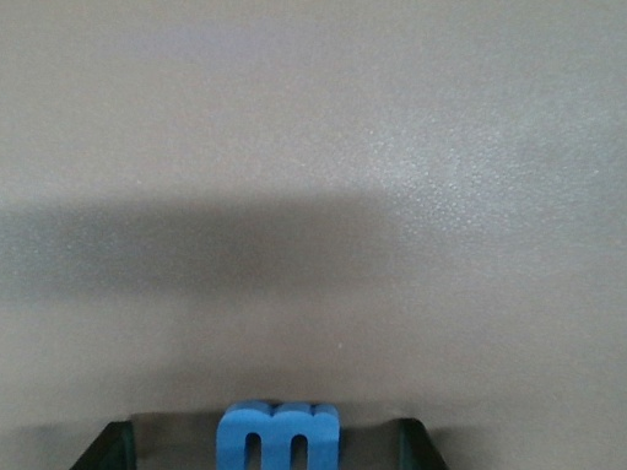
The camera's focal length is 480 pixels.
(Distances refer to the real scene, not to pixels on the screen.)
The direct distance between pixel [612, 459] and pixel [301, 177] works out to 13 centimetres.
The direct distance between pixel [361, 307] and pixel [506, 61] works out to 8 centimetres.
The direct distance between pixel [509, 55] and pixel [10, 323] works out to 17 centimetres.
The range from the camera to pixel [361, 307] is 14 centimetres.
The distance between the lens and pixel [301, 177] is 14 centimetres.
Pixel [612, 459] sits 14 centimetres from the camera.
